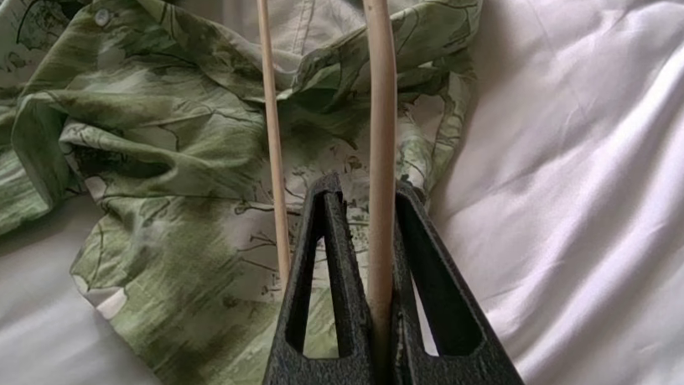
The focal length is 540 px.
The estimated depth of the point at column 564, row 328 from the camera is 28 cm.
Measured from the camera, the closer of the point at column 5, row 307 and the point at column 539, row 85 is the point at column 5, row 307.
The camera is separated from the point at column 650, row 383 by 27 cm.
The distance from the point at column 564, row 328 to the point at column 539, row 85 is 16 cm.
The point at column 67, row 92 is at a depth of 31 cm.
